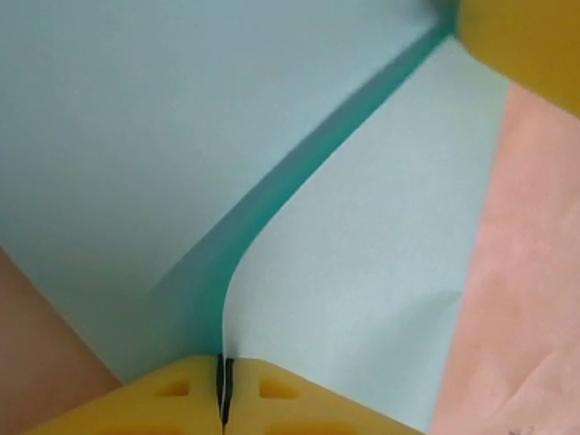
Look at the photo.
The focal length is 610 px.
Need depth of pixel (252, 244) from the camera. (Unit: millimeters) 93 mm
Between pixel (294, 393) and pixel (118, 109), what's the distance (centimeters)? 4.3 cm
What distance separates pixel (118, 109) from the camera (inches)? 3.0 in
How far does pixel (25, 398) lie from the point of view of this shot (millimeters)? 81 mm
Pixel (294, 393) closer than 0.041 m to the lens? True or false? False
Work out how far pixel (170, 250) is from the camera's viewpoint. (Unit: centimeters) 8.6 cm
